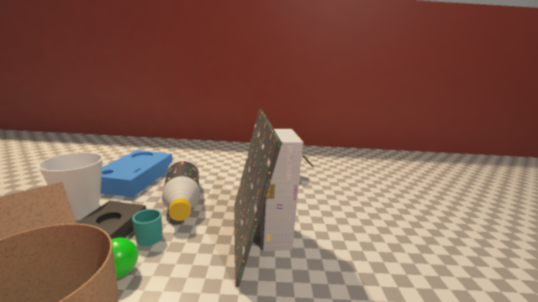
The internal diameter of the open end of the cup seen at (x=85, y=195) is 7.6 cm.
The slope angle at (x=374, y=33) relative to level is 90°.
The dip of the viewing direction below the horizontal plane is 18°.
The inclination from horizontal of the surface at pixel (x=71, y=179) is 80°.
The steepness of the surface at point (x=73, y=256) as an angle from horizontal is 88°.
